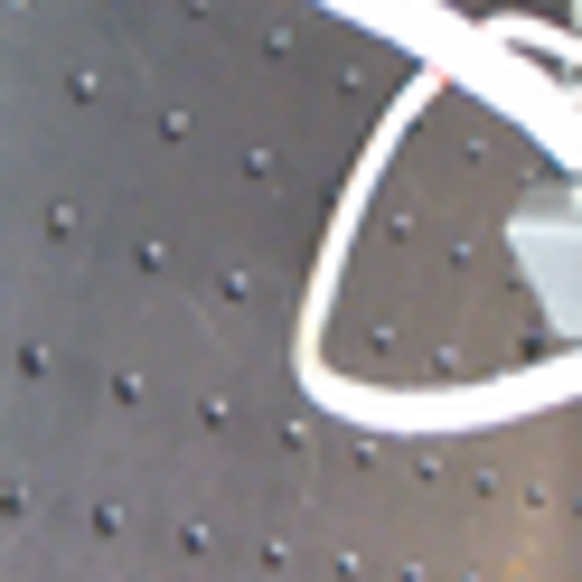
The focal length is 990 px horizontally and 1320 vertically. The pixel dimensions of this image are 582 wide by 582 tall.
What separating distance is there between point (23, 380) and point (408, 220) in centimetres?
12.0

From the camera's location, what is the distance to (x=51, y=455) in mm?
229

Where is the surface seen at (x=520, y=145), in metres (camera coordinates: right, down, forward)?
(0.075, -0.035, 0.312)

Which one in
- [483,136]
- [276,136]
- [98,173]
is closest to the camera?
[98,173]

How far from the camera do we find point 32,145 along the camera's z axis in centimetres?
22.4

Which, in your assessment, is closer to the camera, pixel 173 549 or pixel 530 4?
pixel 173 549

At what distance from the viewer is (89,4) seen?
0.230 meters

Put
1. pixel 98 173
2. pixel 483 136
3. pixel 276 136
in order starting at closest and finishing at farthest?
1. pixel 98 173
2. pixel 276 136
3. pixel 483 136

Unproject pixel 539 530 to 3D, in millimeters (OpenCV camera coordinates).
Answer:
(83, 61, 321)

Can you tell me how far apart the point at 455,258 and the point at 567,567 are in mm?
96

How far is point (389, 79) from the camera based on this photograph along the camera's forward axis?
28.1 centimetres

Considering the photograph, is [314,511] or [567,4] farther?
[567,4]

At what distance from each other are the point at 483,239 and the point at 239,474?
100mm

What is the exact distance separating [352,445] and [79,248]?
3.58 inches

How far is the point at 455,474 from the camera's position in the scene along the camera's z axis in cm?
29.9

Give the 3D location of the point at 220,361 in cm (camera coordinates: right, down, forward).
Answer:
(-1.8, 1.4, 25.3)

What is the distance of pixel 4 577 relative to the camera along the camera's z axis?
8.77 inches

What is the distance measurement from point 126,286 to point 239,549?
61 millimetres

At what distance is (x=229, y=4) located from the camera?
0.252 metres

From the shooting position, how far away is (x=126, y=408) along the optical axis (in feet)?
0.785

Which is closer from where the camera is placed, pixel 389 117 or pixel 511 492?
pixel 389 117

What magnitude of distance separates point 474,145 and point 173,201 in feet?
0.345

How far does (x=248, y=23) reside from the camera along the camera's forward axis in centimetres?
25.5
